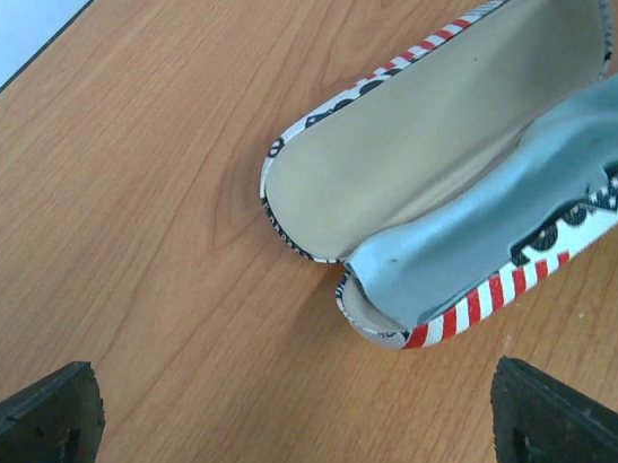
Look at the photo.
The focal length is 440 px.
Operator: What's the distance from my viewpoint to point (600,287)?
Robot: approximately 166 mm
Operator: Estimate the true distance between point (41,431) and point (600,287).
Robot: approximately 179 mm
Operator: Camera-wise, point (224,281) or point (41,431), which is closer?
Robot: point (41,431)
Operator: Estimate how far from the lens point (235,62) is.
Robot: approximately 249 mm
Operator: Which is closer to the camera if you compare point (197,383) and point (551,247)?
Robot: point (551,247)
Operator: Depth of point (592,163) from the viewer?
Robot: approximately 160 mm
Operator: What distance separates point (235,62) from point (197,383)?
Robot: approximately 174 mm
Operator: How far is it from point (224,281) over to point (551,247)?
Robot: approximately 124 mm
